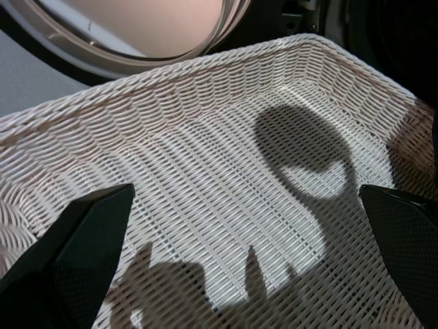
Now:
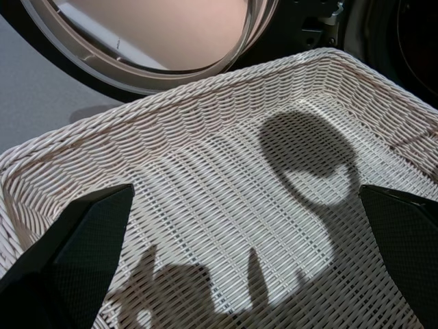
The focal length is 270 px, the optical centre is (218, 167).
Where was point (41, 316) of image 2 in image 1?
on the gripper
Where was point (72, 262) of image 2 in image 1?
on the gripper
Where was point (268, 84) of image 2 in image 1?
[248, 69]
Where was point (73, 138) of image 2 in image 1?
[38, 121]
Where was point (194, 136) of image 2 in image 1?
[172, 122]
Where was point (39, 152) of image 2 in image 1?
[0, 135]
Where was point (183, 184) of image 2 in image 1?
[163, 173]
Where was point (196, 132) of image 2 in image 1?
[174, 118]
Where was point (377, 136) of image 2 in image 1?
[358, 122]
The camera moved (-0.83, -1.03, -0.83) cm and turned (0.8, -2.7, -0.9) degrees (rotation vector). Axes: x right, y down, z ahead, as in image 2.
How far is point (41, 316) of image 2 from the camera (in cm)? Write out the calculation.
In image 1: it moves with the camera, so can't triangulate
Depth by eye ≈ 5.9 cm
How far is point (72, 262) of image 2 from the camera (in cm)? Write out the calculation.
In image 1: it moves with the camera, so can't triangulate
Depth by eye ≈ 6.8 cm
